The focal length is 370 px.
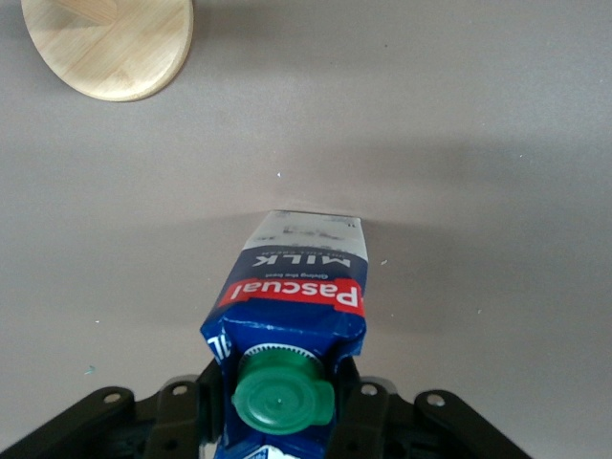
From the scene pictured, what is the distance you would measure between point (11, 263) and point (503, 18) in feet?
1.508

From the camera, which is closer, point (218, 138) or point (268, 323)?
point (268, 323)

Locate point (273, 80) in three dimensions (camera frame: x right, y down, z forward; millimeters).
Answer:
(-28, -117, 284)

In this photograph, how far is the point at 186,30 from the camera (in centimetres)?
26.7

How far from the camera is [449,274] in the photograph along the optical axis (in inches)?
12.48

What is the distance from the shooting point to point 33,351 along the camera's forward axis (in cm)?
36.7

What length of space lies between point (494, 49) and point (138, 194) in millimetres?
303

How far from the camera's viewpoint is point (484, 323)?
32.7 centimetres

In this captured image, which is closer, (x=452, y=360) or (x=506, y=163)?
(x=506, y=163)

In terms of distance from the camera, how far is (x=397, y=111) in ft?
0.931

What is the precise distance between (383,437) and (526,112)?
27.3 centimetres

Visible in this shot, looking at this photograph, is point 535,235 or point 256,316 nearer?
point 256,316

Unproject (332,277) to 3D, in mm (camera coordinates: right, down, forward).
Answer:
(10, 19, 164)

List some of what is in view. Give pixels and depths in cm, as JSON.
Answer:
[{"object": "milk", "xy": [295, 287], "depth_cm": 15.1}]

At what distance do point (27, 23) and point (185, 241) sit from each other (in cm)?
19.8

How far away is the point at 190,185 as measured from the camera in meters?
0.310

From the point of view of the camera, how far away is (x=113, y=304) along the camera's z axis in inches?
13.65

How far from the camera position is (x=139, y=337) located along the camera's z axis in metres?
0.354
